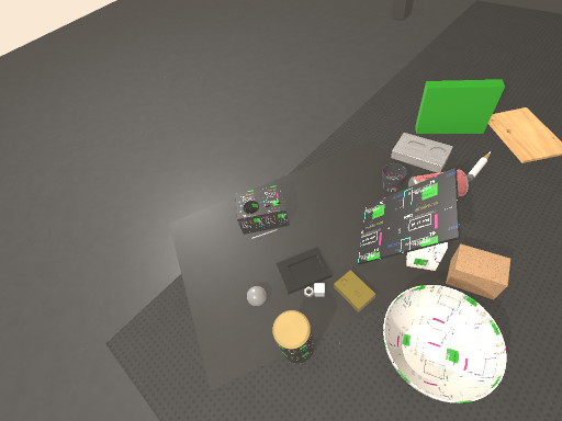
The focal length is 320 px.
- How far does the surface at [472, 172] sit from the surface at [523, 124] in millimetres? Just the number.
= 260
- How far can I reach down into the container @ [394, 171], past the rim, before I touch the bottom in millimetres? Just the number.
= 42
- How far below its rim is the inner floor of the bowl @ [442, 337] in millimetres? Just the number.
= 90
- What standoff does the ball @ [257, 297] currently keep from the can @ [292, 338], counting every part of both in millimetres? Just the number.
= 80
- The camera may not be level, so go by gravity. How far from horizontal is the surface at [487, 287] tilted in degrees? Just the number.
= 90
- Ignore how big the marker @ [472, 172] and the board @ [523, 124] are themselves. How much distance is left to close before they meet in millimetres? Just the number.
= 58
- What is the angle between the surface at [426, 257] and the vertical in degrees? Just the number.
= 0
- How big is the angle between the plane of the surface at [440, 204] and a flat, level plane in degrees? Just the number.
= 44
